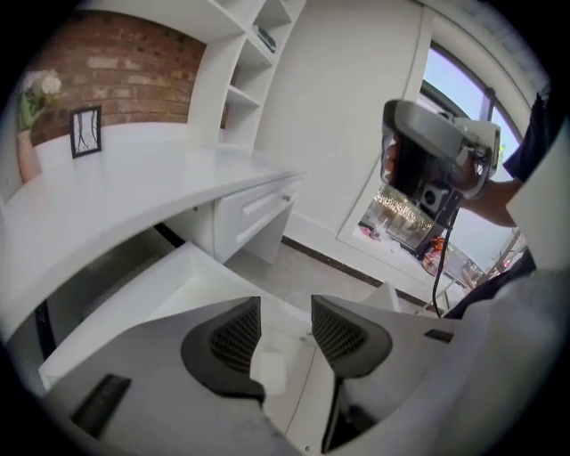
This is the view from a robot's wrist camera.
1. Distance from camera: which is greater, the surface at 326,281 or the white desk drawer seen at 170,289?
surface at 326,281
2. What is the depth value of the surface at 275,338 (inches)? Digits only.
7.7
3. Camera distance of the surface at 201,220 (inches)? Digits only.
7.6
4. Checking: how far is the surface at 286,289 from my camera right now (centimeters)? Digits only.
87.4
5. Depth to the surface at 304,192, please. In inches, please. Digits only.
39.4
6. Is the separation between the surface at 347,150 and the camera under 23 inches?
no
